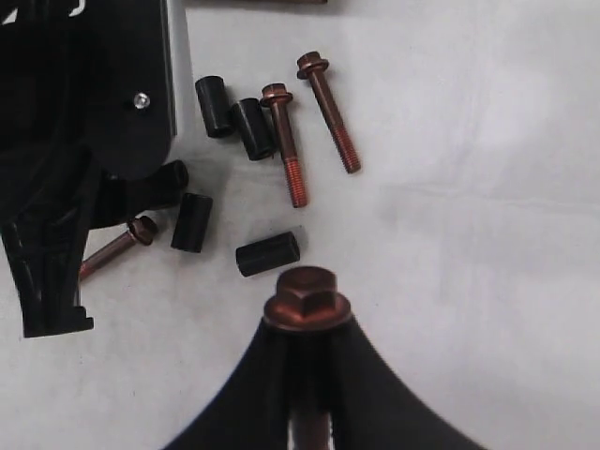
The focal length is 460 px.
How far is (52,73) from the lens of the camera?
0.473 feet

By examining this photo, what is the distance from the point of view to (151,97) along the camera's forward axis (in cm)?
13.9

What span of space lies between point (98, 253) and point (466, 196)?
0.723 ft

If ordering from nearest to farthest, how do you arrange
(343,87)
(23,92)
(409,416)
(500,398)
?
(409,416) → (23,92) → (500,398) → (343,87)

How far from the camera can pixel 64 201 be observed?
0.186 metres

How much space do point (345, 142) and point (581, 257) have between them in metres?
0.140

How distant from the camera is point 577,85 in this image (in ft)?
0.834

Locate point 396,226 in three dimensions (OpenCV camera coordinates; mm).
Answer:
(53, 10, 264)

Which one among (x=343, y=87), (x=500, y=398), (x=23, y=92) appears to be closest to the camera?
(x=23, y=92)

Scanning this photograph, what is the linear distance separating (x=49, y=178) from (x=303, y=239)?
142 millimetres

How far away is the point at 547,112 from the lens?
0.255 metres

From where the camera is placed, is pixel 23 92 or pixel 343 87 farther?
pixel 343 87

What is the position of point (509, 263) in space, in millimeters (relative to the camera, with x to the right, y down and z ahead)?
(111, 30, 251)

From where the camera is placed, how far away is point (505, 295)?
0.820ft

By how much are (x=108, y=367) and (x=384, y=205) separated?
0.195 metres

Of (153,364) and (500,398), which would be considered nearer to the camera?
(500,398)

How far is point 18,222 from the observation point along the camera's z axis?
188 millimetres

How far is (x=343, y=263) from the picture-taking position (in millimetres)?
267

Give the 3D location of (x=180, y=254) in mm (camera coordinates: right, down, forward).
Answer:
(-76, 28, 284)

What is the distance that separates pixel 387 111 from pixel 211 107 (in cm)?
10.4

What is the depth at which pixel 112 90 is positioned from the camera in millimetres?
141

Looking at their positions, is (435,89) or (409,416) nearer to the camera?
(409,416)

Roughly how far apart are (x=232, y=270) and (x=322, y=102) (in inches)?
4.47
